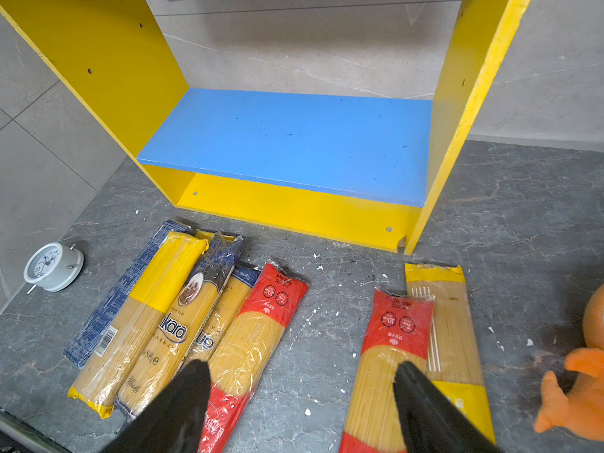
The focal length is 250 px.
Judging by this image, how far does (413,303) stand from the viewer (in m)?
0.368

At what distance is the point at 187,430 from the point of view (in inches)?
2.92

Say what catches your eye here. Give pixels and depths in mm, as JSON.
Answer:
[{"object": "white alarm clock", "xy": [53, 266], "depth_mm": 485}]

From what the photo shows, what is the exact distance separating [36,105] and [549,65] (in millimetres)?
1040

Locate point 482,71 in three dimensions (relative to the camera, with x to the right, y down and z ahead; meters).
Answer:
(0.133, -0.107, 0.187)

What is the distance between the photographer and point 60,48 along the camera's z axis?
33.3cm

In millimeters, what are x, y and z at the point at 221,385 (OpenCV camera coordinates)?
(-115, 211, 359)

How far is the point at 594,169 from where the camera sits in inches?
18.73

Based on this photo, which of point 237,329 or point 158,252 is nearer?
point 237,329

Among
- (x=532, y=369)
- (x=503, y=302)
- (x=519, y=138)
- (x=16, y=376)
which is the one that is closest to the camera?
(x=532, y=369)

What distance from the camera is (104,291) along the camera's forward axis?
499mm

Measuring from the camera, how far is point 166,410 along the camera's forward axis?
6.5 cm

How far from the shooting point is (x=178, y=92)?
525 mm

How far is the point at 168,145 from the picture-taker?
46.4cm

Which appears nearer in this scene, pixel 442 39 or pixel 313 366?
pixel 313 366

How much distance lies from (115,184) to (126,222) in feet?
0.464

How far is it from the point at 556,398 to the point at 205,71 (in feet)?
2.827

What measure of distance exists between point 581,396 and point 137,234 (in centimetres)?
75.0
